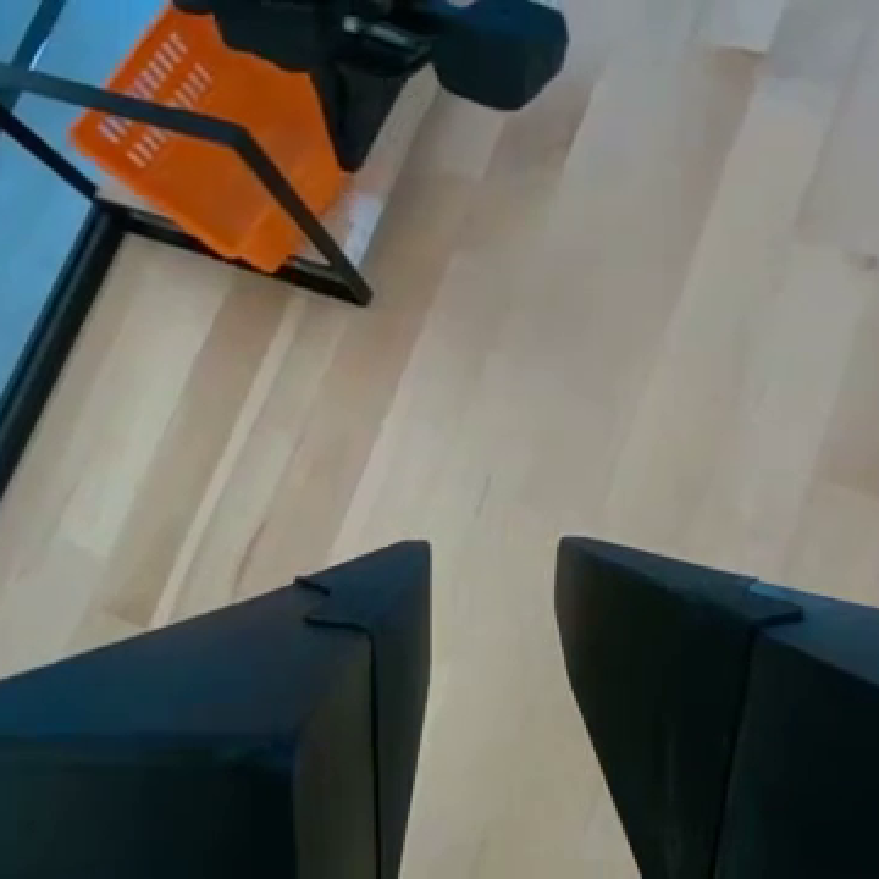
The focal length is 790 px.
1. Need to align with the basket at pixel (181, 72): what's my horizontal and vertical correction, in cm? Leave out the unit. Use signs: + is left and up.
[+14.1, +10.3]
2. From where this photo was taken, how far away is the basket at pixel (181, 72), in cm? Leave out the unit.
43.7
